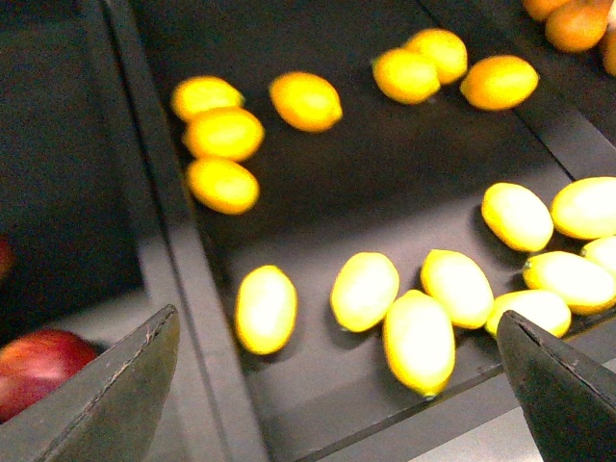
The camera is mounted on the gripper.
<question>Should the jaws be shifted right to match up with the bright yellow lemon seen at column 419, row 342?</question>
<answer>yep</answer>
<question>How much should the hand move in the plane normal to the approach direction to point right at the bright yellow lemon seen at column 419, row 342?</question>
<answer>Go 0.080 metres to the right and 0.157 metres down.</answer>
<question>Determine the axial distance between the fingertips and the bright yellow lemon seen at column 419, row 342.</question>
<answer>I'd say 0.146 metres.</answer>
